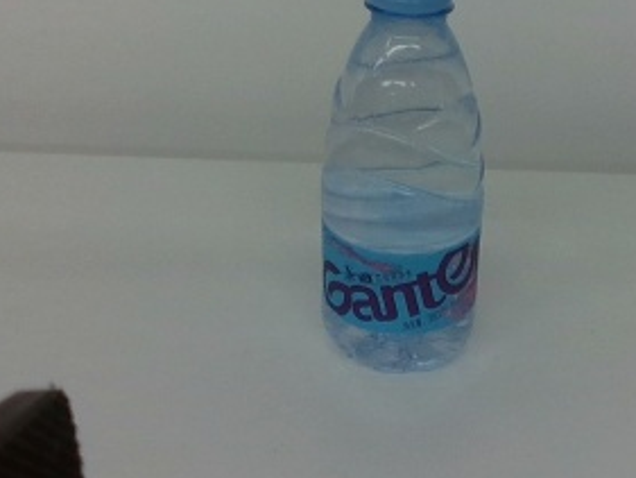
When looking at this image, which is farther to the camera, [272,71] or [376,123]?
[272,71]

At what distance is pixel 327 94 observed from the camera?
25.64 inches

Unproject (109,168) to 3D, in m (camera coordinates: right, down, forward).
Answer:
(-0.121, -0.041, 0.615)

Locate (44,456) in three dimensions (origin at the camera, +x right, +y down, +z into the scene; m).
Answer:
(-0.029, 0.023, 0.113)

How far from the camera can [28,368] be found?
0.44 metres

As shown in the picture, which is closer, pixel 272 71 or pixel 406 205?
pixel 406 205

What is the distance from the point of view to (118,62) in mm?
651

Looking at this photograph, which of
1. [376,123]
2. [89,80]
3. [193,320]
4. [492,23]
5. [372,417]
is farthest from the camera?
[89,80]

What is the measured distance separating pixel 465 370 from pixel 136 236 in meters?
0.19

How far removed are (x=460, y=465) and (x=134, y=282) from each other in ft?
0.63

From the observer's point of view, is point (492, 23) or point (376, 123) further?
point (492, 23)

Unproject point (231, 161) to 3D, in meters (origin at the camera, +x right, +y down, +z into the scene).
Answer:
(-0.051, -0.046, 0.623)

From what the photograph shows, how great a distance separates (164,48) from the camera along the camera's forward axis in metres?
0.64

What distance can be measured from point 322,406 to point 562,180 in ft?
0.82

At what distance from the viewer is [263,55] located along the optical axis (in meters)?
0.64

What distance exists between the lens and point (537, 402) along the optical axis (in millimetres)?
424

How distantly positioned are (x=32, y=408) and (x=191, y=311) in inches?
14.49

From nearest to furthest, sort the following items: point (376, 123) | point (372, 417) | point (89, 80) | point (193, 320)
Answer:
1. point (376, 123)
2. point (372, 417)
3. point (193, 320)
4. point (89, 80)

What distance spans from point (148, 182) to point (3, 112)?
0.14 metres

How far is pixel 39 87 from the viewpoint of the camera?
66.4cm

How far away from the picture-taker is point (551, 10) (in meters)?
0.61

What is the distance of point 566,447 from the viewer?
401 millimetres

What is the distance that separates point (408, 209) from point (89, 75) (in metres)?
0.33
